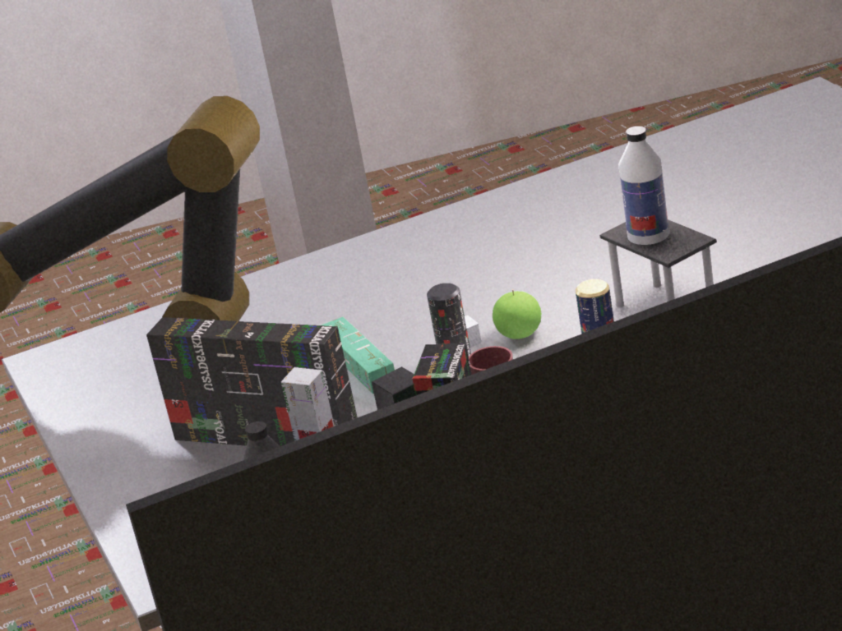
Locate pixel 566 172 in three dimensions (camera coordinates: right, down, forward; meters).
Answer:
(0.275, -0.269, 3.628)

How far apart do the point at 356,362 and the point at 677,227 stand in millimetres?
557

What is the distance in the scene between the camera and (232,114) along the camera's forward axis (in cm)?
296.1

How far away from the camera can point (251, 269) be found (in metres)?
5.197

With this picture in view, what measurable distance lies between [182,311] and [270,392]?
0.914ft

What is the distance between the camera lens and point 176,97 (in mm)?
5389

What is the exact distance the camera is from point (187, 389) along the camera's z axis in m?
2.955

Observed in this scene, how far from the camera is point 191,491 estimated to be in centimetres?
221.4

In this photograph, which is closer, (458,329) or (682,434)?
(682,434)

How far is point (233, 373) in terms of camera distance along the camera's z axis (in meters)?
2.904

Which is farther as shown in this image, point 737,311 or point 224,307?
point 224,307

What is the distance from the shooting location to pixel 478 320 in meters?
3.193

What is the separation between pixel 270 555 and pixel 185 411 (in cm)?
72.5

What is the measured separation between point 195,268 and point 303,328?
28.9 cm

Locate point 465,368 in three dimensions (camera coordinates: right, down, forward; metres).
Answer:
(0.064, 0.076, 2.763)

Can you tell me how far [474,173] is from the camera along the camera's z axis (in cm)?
548.7

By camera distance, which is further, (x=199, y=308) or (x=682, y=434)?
(x=199, y=308)
